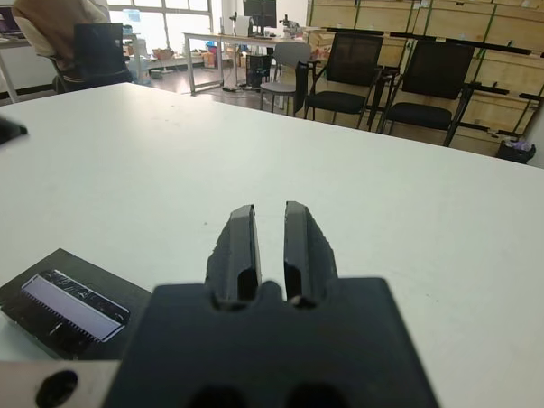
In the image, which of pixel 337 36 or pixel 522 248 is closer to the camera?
pixel 522 248

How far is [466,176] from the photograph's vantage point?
42.4 cm

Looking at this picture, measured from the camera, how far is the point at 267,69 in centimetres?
426.7

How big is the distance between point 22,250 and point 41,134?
35.1cm

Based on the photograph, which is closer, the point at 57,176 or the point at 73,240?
the point at 73,240

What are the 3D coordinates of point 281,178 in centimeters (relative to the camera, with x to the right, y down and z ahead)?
(1.5, -3.7, 39.1)

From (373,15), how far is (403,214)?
3.118 m

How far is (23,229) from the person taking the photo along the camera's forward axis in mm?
260

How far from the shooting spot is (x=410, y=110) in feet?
7.367

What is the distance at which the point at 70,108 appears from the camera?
0.640 metres

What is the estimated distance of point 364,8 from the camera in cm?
272.7

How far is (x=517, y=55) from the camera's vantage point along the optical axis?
207.5 cm

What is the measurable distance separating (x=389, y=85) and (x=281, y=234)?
2.631m

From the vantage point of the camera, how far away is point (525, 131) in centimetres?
219.7

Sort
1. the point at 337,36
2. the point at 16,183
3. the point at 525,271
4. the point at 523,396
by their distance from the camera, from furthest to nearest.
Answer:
the point at 337,36, the point at 16,183, the point at 525,271, the point at 523,396

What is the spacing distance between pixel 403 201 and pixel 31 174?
1.618ft

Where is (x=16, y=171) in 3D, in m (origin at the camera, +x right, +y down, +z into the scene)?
(-0.344, -0.044, 0.361)

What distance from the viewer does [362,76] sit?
2469mm

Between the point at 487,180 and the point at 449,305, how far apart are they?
307 mm

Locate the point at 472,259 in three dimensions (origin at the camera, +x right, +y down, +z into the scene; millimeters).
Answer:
(201, 56, 262)

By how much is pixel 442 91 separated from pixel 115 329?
2.766 m

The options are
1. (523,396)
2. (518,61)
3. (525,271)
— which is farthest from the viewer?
(518,61)

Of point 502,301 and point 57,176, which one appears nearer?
point 502,301
